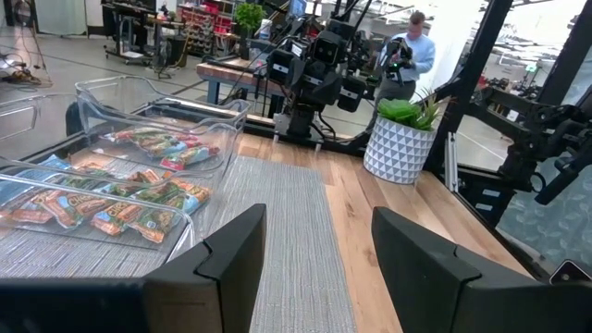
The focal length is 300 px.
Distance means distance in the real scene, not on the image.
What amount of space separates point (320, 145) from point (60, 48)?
247.82 inches

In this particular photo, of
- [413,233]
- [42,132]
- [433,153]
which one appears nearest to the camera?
[413,233]

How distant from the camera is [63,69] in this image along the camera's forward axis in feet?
13.36

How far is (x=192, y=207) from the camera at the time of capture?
0.40 m

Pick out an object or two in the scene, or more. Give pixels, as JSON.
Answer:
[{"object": "person", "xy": [417, 55]}]

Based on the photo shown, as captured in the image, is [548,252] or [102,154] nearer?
[102,154]

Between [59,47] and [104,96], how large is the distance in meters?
6.20

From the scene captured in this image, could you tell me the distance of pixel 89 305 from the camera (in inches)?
1.34

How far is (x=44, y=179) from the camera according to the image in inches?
14.71

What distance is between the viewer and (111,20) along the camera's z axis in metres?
5.00

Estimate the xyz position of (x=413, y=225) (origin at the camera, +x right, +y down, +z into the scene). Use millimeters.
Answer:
(34, 17, 89)

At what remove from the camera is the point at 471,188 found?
733 mm

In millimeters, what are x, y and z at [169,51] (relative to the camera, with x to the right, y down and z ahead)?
(-2046, -1884, 4746)

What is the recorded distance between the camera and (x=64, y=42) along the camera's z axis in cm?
522.3

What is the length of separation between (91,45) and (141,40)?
47.31 inches

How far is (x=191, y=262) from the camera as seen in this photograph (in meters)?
0.07

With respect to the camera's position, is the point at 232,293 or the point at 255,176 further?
the point at 255,176

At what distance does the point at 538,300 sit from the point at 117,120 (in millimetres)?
664
